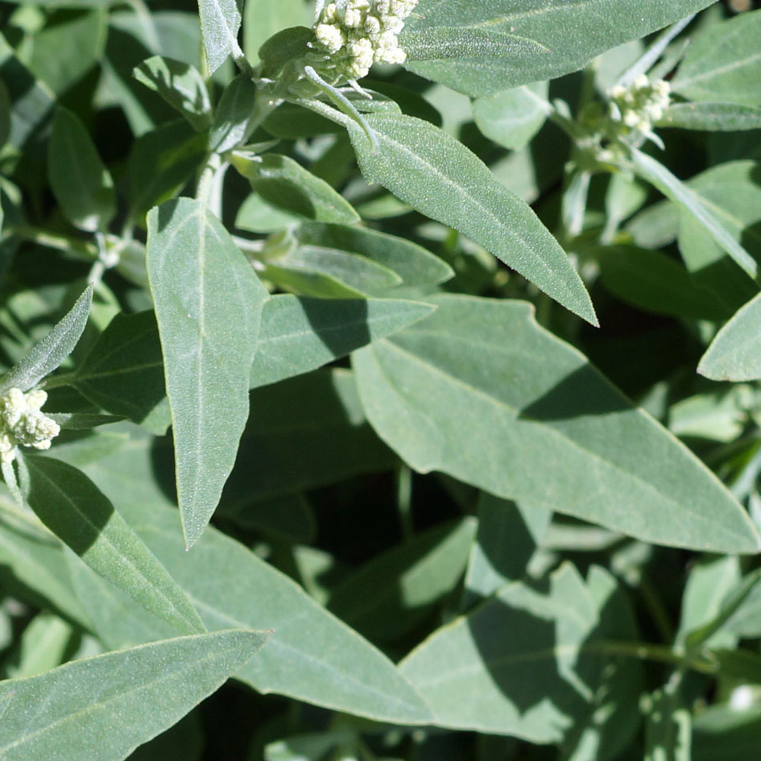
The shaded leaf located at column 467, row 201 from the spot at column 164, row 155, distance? approximately 5.2 centimeters
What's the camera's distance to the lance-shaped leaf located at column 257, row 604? approximately 16.8 centimeters
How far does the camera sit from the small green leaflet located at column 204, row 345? approximately 13.0 centimeters
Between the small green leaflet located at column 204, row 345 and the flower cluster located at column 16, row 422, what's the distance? approximately 1.9 centimeters
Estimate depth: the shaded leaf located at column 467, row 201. approximately 12.9 centimeters
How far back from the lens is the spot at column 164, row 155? approximately 17.2 centimeters
